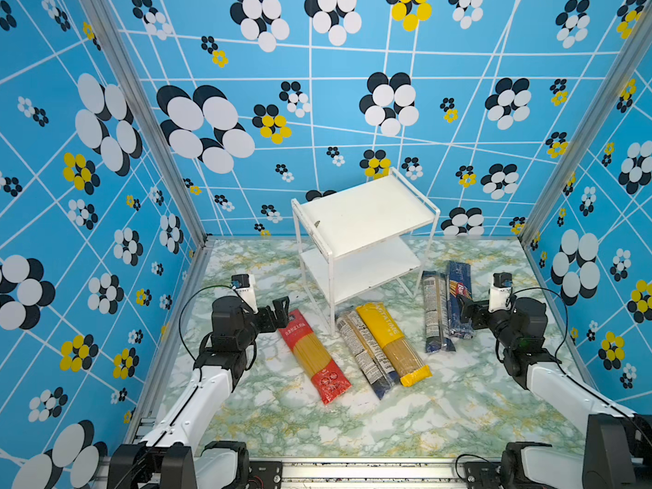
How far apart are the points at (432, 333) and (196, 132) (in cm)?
87.3
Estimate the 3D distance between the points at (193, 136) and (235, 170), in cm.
14.8
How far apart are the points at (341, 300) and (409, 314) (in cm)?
26.8
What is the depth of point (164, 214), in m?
1.043
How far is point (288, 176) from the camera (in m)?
1.078
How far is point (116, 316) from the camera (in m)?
0.829
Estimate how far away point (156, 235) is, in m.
0.998
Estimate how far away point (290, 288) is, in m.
1.091
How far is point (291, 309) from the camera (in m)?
1.035
